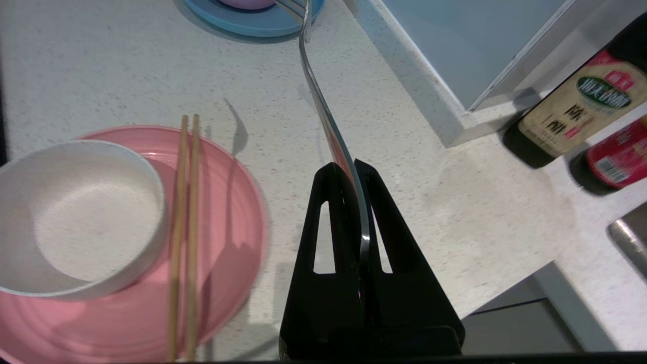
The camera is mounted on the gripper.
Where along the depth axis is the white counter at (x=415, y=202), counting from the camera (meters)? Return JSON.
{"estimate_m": 0.362}
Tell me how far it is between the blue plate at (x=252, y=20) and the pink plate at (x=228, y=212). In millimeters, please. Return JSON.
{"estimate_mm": 287}
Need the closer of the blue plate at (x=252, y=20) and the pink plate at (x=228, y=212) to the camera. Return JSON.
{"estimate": "pink plate"}
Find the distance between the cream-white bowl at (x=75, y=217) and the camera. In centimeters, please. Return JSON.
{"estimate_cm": 26.8}
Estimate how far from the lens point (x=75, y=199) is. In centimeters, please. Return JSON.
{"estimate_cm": 27.3}
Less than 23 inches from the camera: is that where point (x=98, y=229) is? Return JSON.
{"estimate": true}
